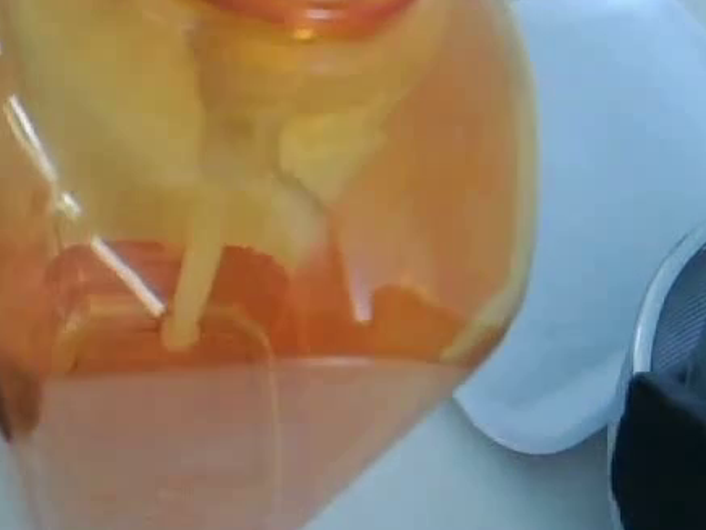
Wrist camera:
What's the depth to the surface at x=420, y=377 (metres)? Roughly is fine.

About 0.30 m.

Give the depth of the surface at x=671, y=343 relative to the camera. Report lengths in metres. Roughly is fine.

About 0.28 m.

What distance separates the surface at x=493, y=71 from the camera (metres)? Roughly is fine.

About 0.41 m.

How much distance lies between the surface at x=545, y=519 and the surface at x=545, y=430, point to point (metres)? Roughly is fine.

About 0.03 m.

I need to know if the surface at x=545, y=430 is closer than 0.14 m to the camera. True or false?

False.

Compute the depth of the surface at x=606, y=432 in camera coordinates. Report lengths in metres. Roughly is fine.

About 0.32 m.

